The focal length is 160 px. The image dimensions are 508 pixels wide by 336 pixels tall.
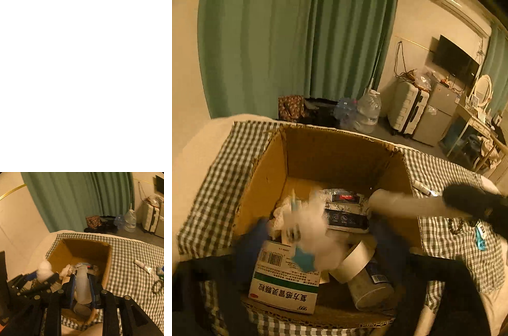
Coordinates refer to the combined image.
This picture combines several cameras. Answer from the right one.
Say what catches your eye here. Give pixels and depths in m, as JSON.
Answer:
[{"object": "patterned packet", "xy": [345, 209], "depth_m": 0.270}, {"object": "green-and-white medicine box", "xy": [286, 284], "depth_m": 0.127}, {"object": "open cardboard box", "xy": [273, 178], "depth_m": 0.253}, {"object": "blurred white wad", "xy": [312, 228], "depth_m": 0.224}, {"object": "tape roll", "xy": [357, 260], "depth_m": 0.197}]

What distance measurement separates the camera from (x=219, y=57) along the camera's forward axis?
389 millimetres

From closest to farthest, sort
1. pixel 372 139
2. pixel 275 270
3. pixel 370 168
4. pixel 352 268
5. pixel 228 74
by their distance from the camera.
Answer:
pixel 275 270 → pixel 352 268 → pixel 372 139 → pixel 370 168 → pixel 228 74

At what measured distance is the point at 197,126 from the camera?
352mm

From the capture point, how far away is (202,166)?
11.84 inches

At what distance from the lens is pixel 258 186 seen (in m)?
0.194

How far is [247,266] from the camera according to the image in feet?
0.206

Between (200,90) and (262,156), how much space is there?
425mm

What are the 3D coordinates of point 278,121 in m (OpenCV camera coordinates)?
(-0.194, -0.150, 0.470)

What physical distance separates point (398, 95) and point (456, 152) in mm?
1075

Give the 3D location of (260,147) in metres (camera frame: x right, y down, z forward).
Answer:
(-0.209, -0.057, 0.385)

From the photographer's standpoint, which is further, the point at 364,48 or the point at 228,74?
the point at 364,48

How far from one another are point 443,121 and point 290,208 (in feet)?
6.424

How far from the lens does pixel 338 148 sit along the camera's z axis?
28.4cm

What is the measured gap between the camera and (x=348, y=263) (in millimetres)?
192

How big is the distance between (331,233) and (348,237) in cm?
2.8

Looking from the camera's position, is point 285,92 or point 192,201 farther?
point 285,92

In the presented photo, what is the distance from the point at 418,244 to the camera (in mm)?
170
